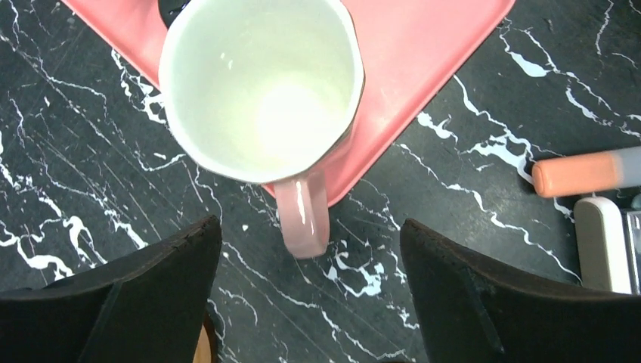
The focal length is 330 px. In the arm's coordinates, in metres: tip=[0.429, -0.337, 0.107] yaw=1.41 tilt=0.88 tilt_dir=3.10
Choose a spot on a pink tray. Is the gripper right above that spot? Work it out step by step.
Pink tray: at (421, 35)
Where the gripper would land: (309, 223)
Offset right in the picture ~ 0.064 m
Offset up in the picture ~ 0.119 m
Picture right, in the arm's axes = (cos(yaw), sin(yaw)) = (cos(1.41), sin(1.41)) = (0.160, 0.987)
Picture up, in the arm's axes = (-sin(yaw), cos(yaw)) = (-0.987, 0.160)
Move = offset right * picture right + offset up * picture up = 0.064 * (0.160, 0.987) + 0.119 * (-0.987, 0.160) = (-0.107, 0.082) m
New position = tip + move = (0.429, -0.337) + (-0.107, 0.082) = (0.322, -0.255) m
Distance to move = sqrt((-0.107)**2 + 0.082**2) = 0.135 m
Lined up (within 0.02 m)? 0.135 >= 0.02, so no
